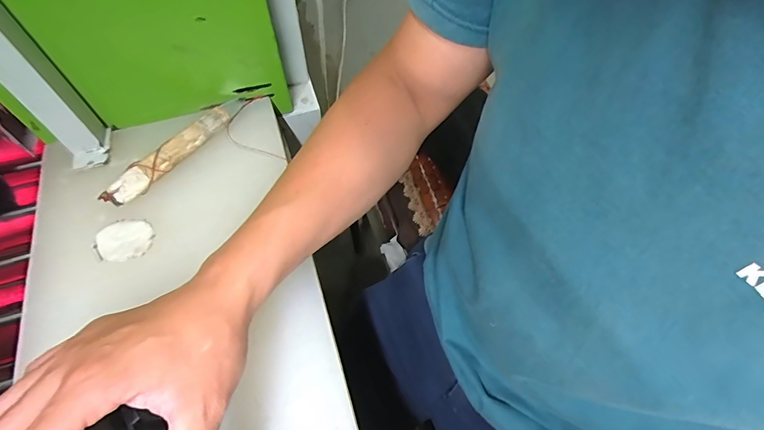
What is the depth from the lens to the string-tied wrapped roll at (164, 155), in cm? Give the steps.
Opposite edges: (109, 202), (224, 107)
Physical size across the view ≈ 15.1 cm
Size in the image = √((224 − 109)² + (202 − 107)²) = 149 px
Focal length ≈ 400 px
Depth = focal length × physical size / size in the image = 400 × 15.1 / 149 = 40.5 cm
